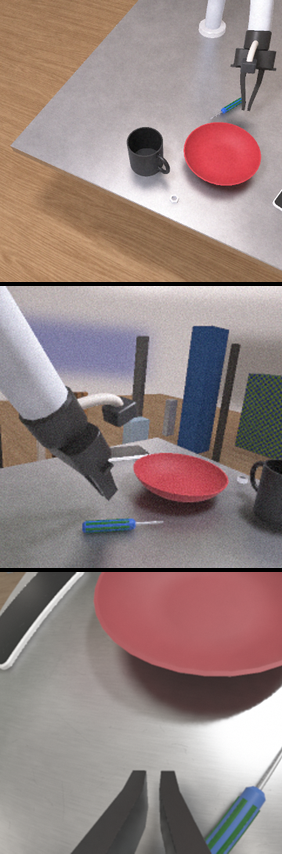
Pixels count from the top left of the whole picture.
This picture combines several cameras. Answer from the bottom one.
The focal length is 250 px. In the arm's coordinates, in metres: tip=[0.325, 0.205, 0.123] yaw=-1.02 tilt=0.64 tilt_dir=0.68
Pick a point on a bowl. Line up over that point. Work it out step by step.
Bowl: at (212, 618)
Going straight down, the gripper lands at: (163, 792)
Offset right in the picture: about 0.038 m
Offset up in the picture: about 0.135 m
Picture right, in the arm's axes = (cos(yaw), sin(yaw)) = (cos(-1.02), sin(-1.02)) = (0.523, -0.852)
Picture up, in the arm's axes = (-sin(yaw), cos(yaw)) = (0.852, 0.523)
Move = offset right * picture right + offset up * picture up = 0.038 * (0.523, -0.852) + 0.135 * (0.852, 0.523) = (0.135, 0.038) m
Target = tip + move = (0.325, 0.205) + (0.135, 0.038) = (0.460, 0.243) m
Length of the move = sqrt(0.135^2 + 0.038^2) = 0.140 m
Lined up already (within 0.02 m)? 0.140 >= 0.02, so no
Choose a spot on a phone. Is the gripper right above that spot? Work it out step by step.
Phone: at (24, 616)
Going straight down, the gripper lands at: (163, 792)
Offset right in the picture: about -0.153 m
Offset up in the picture: about 0.163 m
Picture right, in the arm's axes = (cos(yaw), sin(yaw)) = (cos(-1.02), sin(-1.02)) = (0.523, -0.852)
Picture up, in the arm's axes = (-sin(yaw), cos(yaw)) = (0.852, 0.523)
Move = offset right * picture right + offset up * picture up = -0.153 * (0.523, -0.852) + 0.163 * (0.852, 0.523) = (0.059, 0.216) m
Target = tip + move = (0.325, 0.205) + (0.059, 0.216) = (0.384, 0.421) m
Length of the move = sqrt(0.059^2 + 0.216^2) = 0.224 m
Lined up (within 0.02 m)? 0.224 >= 0.02, so no
